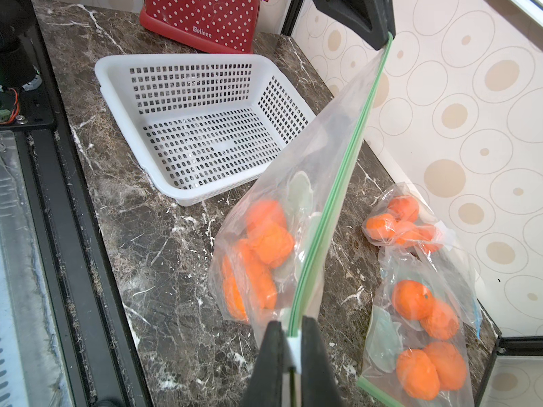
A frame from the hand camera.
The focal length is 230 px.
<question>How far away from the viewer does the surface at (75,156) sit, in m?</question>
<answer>about 0.402m</answer>
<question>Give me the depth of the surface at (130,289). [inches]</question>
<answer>about 13.3in</answer>
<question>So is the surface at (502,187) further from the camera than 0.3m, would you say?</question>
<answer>yes</answer>
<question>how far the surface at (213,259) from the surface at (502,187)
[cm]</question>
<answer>about 67.6cm</answer>
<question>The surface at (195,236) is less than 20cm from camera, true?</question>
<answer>no</answer>
